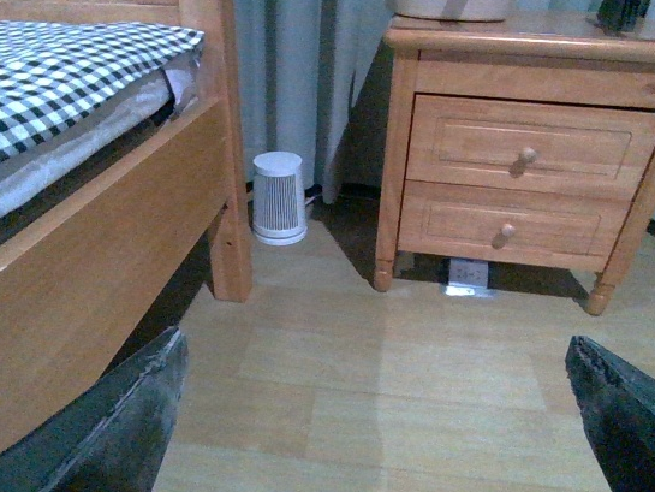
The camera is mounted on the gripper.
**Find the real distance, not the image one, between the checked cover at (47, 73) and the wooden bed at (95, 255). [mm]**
approximately 156 mm

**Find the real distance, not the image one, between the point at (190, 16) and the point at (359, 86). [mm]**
approximately 545 mm

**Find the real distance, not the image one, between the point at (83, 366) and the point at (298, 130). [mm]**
approximately 884 mm

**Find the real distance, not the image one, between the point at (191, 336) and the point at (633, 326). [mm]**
approximately 802 mm

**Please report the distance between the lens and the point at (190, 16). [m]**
approximately 0.64 m

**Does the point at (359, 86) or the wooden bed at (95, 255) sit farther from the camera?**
the point at (359, 86)

